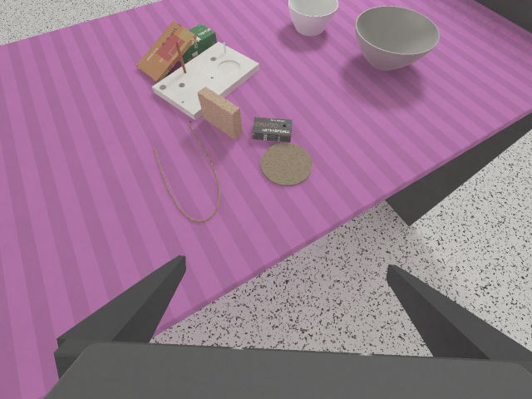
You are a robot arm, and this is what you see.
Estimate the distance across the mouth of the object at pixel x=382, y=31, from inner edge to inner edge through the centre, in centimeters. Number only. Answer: 15.8
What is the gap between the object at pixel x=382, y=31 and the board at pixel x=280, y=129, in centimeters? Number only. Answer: 20.8
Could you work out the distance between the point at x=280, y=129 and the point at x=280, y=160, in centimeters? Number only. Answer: 5.9
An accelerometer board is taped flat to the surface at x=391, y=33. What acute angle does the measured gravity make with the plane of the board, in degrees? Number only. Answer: 40
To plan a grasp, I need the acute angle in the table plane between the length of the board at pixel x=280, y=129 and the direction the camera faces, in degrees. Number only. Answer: 85
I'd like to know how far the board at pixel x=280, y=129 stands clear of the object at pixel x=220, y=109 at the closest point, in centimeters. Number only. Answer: 2.0
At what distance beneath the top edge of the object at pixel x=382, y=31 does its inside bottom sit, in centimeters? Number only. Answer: 6.9
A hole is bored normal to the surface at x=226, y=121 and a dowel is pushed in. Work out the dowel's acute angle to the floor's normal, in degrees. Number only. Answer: 90
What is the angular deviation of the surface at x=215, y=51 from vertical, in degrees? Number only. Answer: 90
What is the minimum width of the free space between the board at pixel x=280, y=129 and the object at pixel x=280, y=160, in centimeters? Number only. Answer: 0.5
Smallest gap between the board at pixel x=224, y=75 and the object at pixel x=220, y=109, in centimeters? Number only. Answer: 1.0
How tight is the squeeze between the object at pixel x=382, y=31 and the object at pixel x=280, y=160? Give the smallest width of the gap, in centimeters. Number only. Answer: 23.8
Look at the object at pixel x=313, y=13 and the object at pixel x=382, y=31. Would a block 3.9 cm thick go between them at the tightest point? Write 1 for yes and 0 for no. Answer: 1
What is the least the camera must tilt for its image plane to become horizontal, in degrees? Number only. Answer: 28
